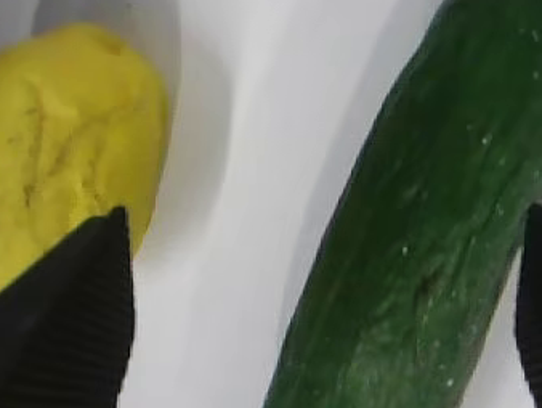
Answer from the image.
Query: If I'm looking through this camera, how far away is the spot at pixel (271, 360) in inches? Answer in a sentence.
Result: From where the picture was taken, the spot at pixel (271, 360) is about 8.6 inches away.
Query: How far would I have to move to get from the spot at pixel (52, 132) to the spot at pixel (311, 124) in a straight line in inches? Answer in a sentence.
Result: The vector from the spot at pixel (52, 132) to the spot at pixel (311, 124) has a length of 2.5 inches.
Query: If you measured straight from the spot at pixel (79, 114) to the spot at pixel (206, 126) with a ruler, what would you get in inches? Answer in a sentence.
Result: The direct distance between the spot at pixel (79, 114) and the spot at pixel (206, 126) works out to 1.8 inches.
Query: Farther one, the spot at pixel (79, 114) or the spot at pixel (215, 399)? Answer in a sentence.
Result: Between the spot at pixel (79, 114) and the spot at pixel (215, 399), the more distant from the lens is the spot at pixel (215, 399).
